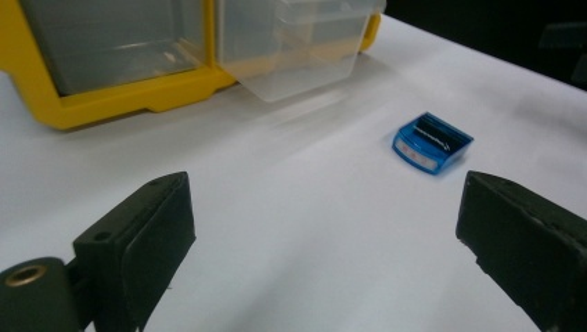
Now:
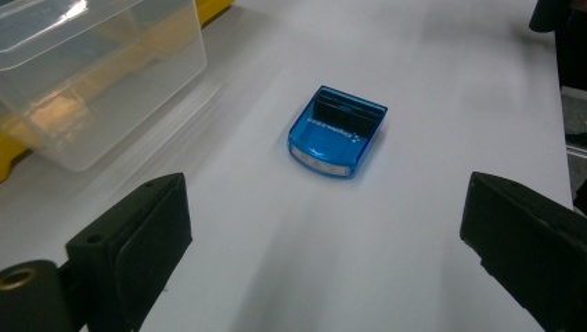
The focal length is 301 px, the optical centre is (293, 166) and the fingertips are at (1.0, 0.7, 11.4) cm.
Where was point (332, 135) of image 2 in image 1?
[430, 141]
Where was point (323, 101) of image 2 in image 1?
[426, 121]
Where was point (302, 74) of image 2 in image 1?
[409, 106]
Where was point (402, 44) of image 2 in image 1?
[493, 113]
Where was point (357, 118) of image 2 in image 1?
[450, 137]
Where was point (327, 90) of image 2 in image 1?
[430, 116]
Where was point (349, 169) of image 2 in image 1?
[437, 165]
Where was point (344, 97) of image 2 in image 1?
[441, 123]
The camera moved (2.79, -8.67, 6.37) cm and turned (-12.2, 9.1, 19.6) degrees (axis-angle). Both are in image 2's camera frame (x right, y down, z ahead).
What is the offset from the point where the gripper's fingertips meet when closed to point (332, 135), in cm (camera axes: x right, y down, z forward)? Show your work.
Same point in image 1: (430, 141)
Lens distortion: small
Corrected for the turn = (430, 141) rotated by (12.2, -9.1, -19.6) degrees = (355, 41)
Shift in y = 41 − 135 = -94 px
Pixels from centre = 41 − 166 = -125 px
Depth = (focal length × move down − pixels from centre × move ahead) ÷ shift = (301 × (-8.67) − (-125) × 6.37) ÷ (-94) = (-2609.67 − (-796.25)) ÷ (-94) = -1813.42 ÷ (-94) = 19.3 cm
Right of the camera = (x − centre x) × depth ÷ focal length = (332 − 293) × 19.3 ÷ 301 = 2.5 cm
Down from the camera = (y − centre y) × depth ÷ focal length = (135 − 166) × 19.3 ÷ 301 = -2.0 cm
Offset = (right, down, depth) − fingertips = (2.5, -2.0, 19.3) − (1.0, 0.7, 11.4) = (1.5, -2.7, 7.9) cm
Would the fingertips close on that exact spot? no
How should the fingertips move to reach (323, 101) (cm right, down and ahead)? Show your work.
Same point in image 1: (426, 121)
Lens distortion: small
Corrected for the turn = (426, 121) rotated by (12.2, -9.1, -19.6) degrees = (346, 22)
Shift in y = 22 − 101 = -79 px
Pixels from centre = 22 − 166 = -144 px
Depth = (focal length × move down − pixels from centre × move ahead) ÷ shift = (301 × (-8.67) − (-144) × 6.37) ÷ (-79) = (-2609.67 − (-917.28)) ÷ (-79) = -1692.39 ÷ (-79) = 21.4 cm
Right of the camera = (x − centre x) × depth ÷ focal length = (323 − 293) × 21.4 ÷ 301 = 2.1 cm
Down from the camera = (y − centre y) × depth ÷ focal length = (101 − 166) × 21.4 ÷ 301 = -4.6 cm
Offset = (right, down, depth) − fingertips = (2.1, -4.6, 21.4) − (1.0, 0.7, 11.4) = (1.1, -5.3, 10.0) cm
Would the fingertips close on that exact spot? no
